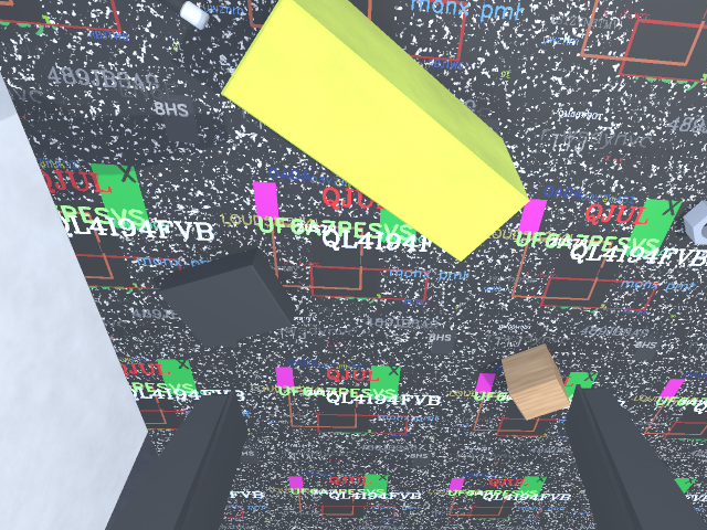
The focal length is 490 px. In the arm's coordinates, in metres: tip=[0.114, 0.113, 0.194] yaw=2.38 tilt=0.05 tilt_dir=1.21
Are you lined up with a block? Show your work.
Block: at (378, 122)
Where the gripper would land: (397, 130)
Error right in the picture ~ -0.010 m
Error up in the picture ~ 0.004 m
Picture right, in the arm's axes = (cos(yaw), sin(yaw)) = (cos(2.38), sin(2.38)) = (-0.724, 0.690)
Picture up, in the arm's axes = (-sin(yaw), cos(yaw)) = (-0.690, -0.724)
Move = error right * picture right + error up * picture up = -0.010 * (-0.724, 0.690) + 0.004 * (-0.690, -0.724) = (0.004, -0.010) m
New position = tip + move = (0.114, 0.113) + (0.004, -0.010) = (0.118, 0.103) m
Distance to move = sqrt(0.004**2 + (-0.010)**2) = 0.011 m
Lined up (within 0.02 m)? 0.011 < 0.02, so yes
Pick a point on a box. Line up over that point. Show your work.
Box: at (229, 298)
Where the gripper would land: (397, 130)
Error right in the picture ~ -0.146 m
Error up in the picture ~ -0.175 m
Picture right, in the arm's axes = (cos(yaw), sin(yaw)) = (cos(2.38), sin(2.38)) = (-0.724, 0.690)
Picture up, in the arm's axes = (-sin(yaw), cos(yaw)) = (-0.690, -0.724)
Move = error right * picture right + error up * picture up = -0.146 * (-0.724, 0.690) + (-0.175) * (-0.690, -0.724) = (0.226, 0.026) m
New position = tip + move = (0.114, 0.113) + (0.226, 0.026) = (0.340, 0.139) m
Distance to move = sqrt(0.226**2 + 0.026**2) = 0.227 m
Already lined up (within 0.02 m)? 0.227 >= 0.02, so no
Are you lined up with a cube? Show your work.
Cube: at (535, 382)
Where the gripper would land: (397, 130)
Error right in the picture ~ 0.128 m
Error up in the picture ~ -0.277 m
Picture right, in the arm's axes = (cos(yaw), sin(yaw)) = (cos(2.38), sin(2.38)) = (-0.724, 0.690)
Picture up, in the arm's axes = (-sin(yaw), cos(yaw)) = (-0.690, -0.724)
Move = error right * picture right + error up * picture up = 0.128 * (-0.724, 0.690) + (-0.277) * (-0.690, -0.724) = (0.098, 0.289) m
New position = tip + move = (0.114, 0.113) + (0.098, 0.289) = (0.212, 0.402) m
Distance to move = sqrt(0.098**2 + 0.289**2) = 0.305 m
Lined up (within 0.02 m)? 0.305 >= 0.02, so no
